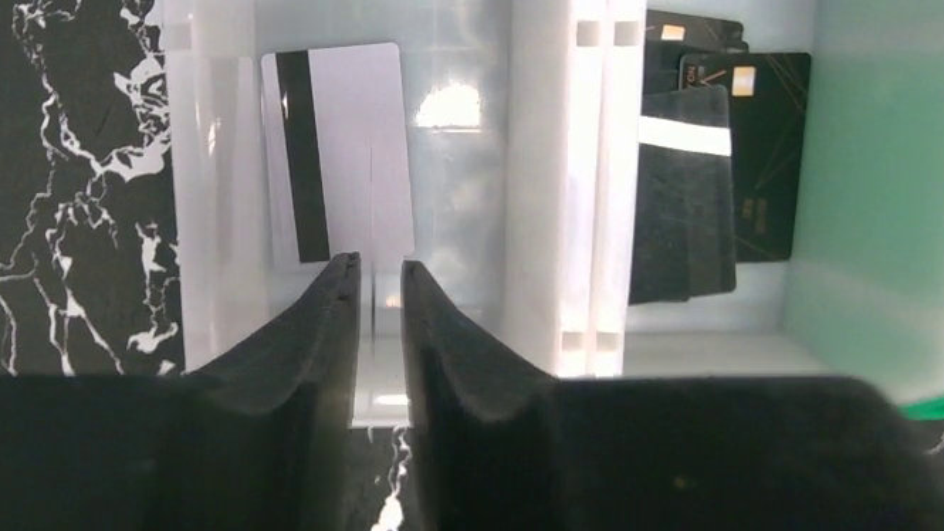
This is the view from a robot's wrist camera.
The TCP must translate sideways to align with the thin credit card at (763, 78), by 0.151 m right.
Along where the gripper points, the separation between its tips and the thin credit card at (763, 78) is 0.108 m.
